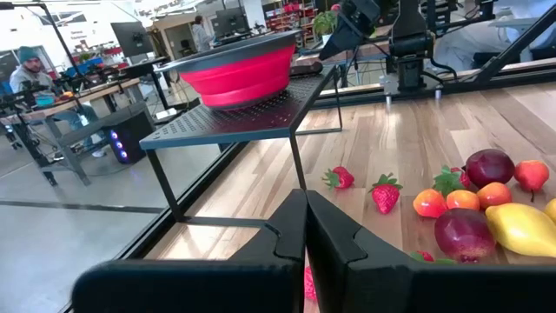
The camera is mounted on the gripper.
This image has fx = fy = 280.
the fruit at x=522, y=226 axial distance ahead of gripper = 11.7 cm
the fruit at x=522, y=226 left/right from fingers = 20.6 cm right
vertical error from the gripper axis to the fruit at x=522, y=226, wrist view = 8.6 cm down
